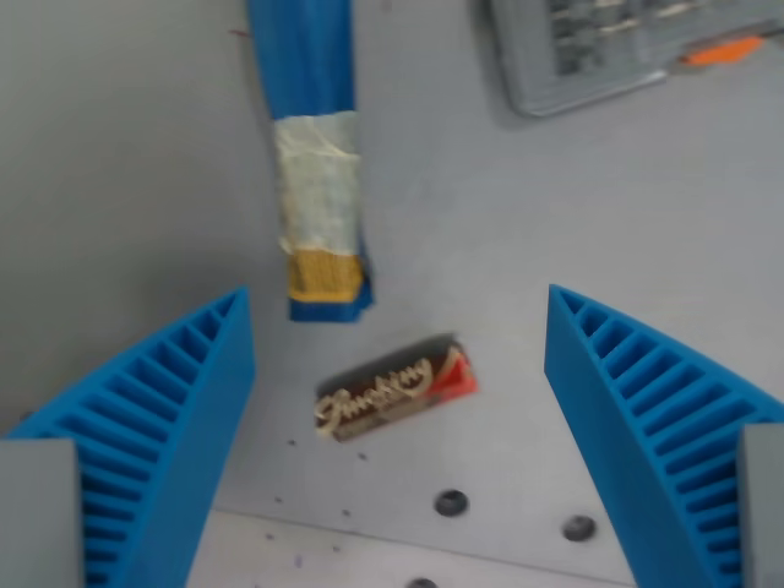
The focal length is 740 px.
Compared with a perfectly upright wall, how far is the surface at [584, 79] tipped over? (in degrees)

80°

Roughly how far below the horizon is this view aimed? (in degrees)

66°

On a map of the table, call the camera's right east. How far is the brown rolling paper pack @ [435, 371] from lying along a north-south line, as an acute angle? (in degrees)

66°

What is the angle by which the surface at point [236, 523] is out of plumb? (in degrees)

90°

